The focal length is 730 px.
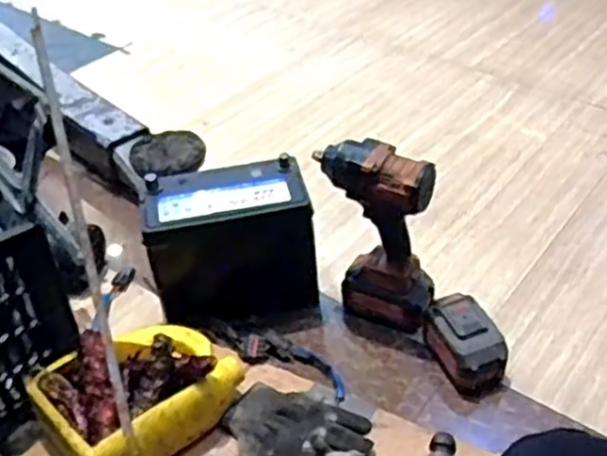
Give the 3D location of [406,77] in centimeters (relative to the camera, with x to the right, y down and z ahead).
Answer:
(24.5, -35.2, 170.4)

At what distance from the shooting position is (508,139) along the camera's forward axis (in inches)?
58.11

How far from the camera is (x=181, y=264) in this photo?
1043 millimetres

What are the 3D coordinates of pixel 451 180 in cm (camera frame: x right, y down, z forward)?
(28.3, -9.1, 136.9)

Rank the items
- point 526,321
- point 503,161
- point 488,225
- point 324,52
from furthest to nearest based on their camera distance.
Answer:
point 324,52 > point 503,161 > point 488,225 > point 526,321

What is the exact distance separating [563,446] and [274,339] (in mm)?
606

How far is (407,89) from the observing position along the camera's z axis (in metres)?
1.676

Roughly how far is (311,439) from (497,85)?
104.7cm

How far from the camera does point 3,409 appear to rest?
1.007 metres

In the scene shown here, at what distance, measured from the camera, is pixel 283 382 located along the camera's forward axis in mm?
1039

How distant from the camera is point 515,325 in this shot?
1.079 metres

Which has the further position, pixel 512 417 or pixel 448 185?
pixel 448 185

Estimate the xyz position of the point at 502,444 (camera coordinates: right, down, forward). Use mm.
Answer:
(258, 279, 925)

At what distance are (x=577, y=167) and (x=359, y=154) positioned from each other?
0.637 meters

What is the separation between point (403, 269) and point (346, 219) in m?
0.226

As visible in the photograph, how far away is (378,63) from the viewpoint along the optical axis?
1757 millimetres

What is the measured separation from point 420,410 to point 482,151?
0.655m

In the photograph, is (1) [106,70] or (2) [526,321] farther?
(1) [106,70]

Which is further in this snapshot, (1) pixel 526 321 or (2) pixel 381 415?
(1) pixel 526 321

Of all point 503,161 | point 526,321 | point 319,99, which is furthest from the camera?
point 319,99

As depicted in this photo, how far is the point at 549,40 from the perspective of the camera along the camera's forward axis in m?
1.939

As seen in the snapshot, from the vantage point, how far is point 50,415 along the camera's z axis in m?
0.906

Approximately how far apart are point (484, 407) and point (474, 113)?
0.788m
